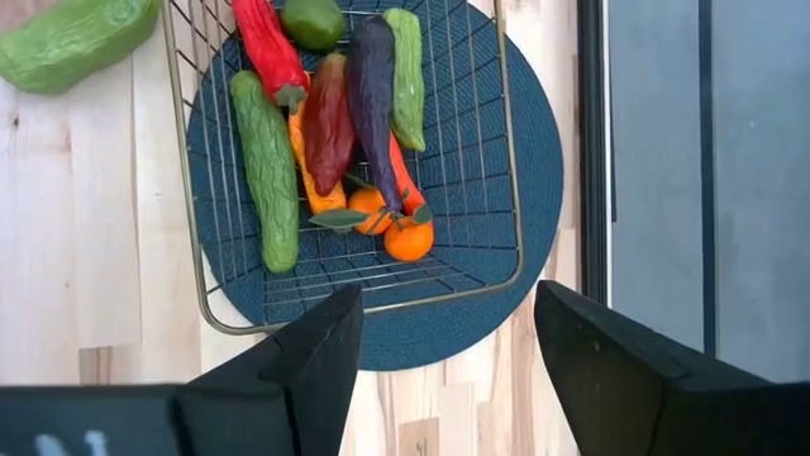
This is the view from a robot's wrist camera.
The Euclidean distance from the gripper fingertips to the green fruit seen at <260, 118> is 0.28 m.
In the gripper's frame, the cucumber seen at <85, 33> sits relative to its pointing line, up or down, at 0.09 m up.
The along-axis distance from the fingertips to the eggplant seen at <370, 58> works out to 0.26 m.
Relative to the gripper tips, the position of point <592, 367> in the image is lower.
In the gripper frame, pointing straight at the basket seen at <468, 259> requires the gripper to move down.
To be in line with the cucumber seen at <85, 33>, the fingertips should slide 0.25 m left.
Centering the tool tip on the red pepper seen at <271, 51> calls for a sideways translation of 0.12 m left.
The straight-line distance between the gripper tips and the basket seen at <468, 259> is 0.32 m.
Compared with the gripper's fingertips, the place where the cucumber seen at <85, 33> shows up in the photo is higher.
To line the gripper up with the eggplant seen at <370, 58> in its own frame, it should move 0.04 m left and 0.07 m up.
